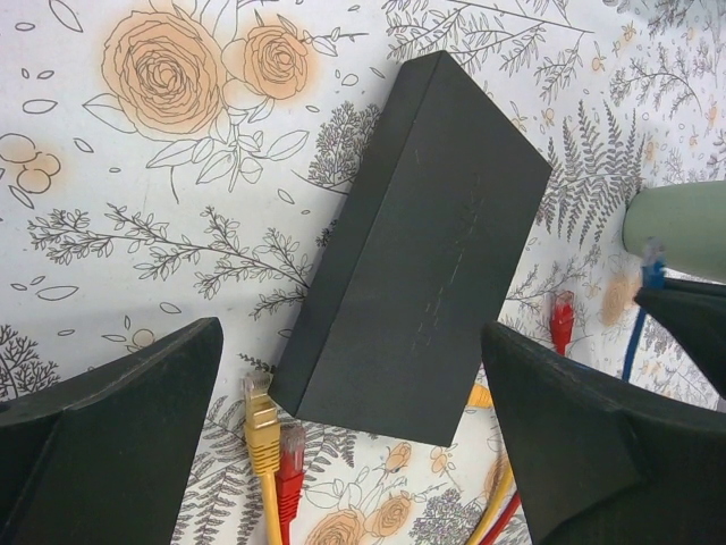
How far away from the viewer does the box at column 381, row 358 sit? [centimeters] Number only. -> 18.8
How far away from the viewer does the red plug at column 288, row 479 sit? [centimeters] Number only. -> 20.1
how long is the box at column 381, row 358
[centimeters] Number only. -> 15.6
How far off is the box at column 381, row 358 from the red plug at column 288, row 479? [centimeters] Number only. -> 7.2
